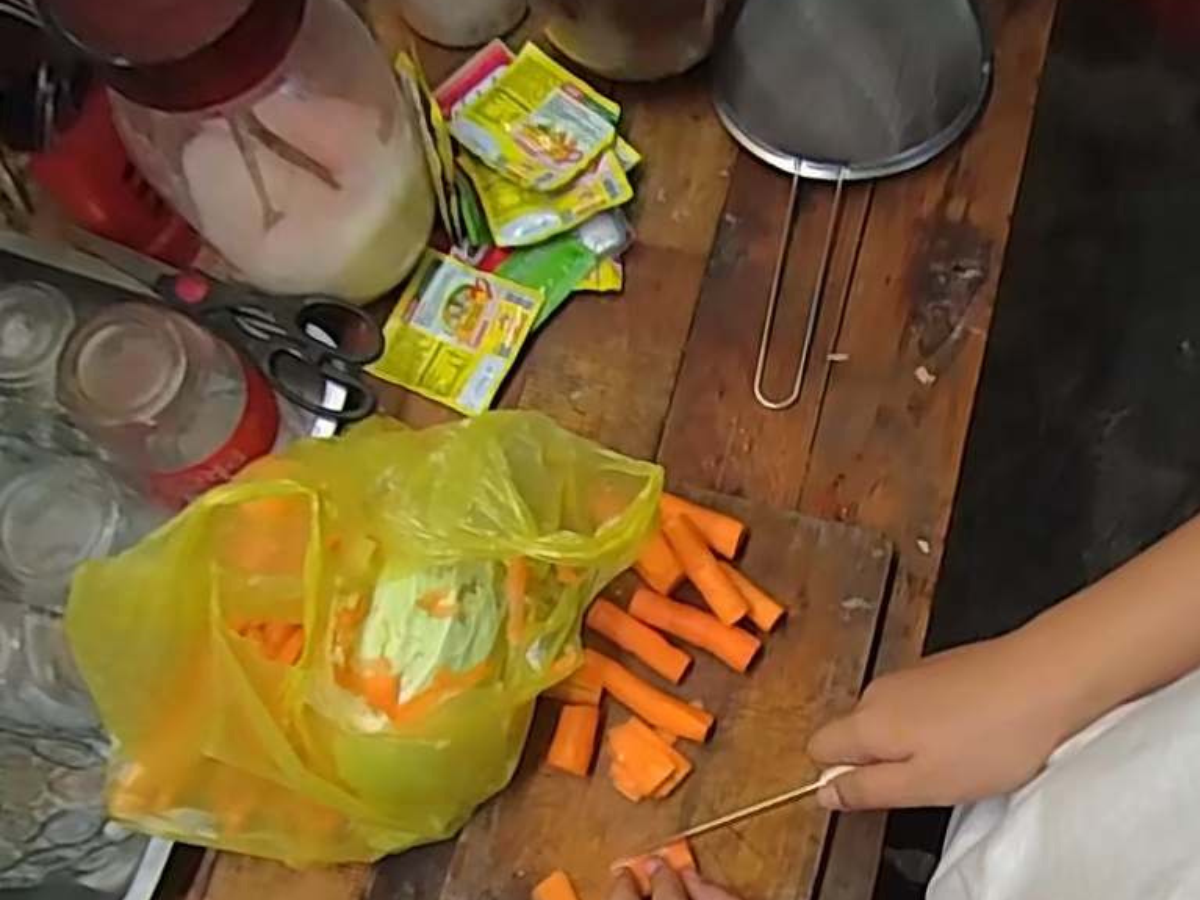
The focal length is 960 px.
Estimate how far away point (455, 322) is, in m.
0.556
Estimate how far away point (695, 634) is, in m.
0.496
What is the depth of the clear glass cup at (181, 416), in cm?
47.7
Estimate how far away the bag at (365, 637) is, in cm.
42.8
